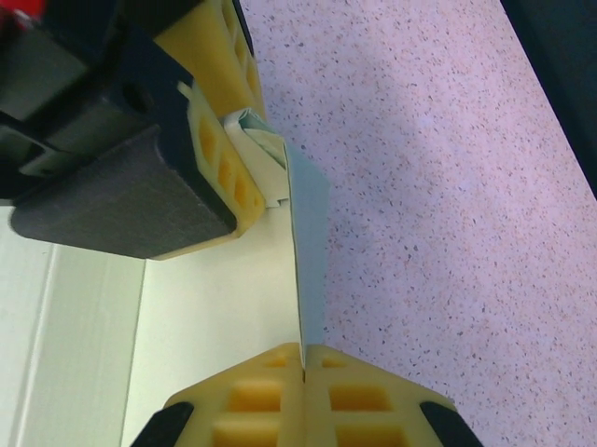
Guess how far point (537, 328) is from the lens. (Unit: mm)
307 mm
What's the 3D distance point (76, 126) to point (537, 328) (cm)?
35.7 cm
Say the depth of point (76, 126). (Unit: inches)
2.6 in
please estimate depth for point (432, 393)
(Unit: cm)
6.6 cm
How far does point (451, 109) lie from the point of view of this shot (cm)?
31.6 cm
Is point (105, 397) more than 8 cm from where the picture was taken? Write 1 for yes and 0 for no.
1
